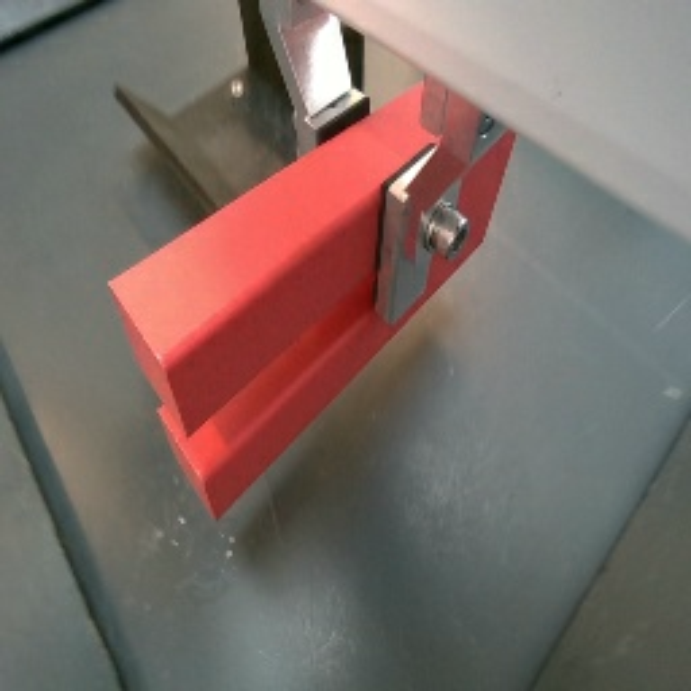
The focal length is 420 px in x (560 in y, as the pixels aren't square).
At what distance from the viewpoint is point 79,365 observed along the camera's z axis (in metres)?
0.223

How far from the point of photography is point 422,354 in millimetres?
219

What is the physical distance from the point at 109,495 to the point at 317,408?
112mm

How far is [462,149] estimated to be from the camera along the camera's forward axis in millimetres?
119

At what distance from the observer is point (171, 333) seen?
0.092 metres

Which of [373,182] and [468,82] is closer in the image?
[468,82]

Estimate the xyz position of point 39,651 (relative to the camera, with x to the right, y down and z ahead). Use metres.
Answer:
(-0.105, 0.080, 0.147)

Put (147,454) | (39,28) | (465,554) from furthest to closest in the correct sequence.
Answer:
(39,28) → (147,454) → (465,554)

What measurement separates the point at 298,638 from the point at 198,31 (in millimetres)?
365

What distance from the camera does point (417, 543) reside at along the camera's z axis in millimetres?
180

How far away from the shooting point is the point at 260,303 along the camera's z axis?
10.2cm

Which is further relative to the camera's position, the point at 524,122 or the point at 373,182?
the point at 373,182

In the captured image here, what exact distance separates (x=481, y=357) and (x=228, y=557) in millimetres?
142

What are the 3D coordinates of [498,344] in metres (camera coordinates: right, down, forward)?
(0.084, -0.002, 0.220)

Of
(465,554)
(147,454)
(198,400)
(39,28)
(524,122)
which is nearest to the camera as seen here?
(524,122)

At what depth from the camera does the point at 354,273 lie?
12.8 cm

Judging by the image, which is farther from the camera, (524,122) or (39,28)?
(39,28)

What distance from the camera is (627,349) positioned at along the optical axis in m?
0.216

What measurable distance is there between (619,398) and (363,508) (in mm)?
133

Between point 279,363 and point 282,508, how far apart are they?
7.3 centimetres

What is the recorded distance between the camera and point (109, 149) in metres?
0.298

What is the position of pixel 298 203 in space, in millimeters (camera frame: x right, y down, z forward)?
(-11, -29, 115)

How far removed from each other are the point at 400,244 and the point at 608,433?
0.141m
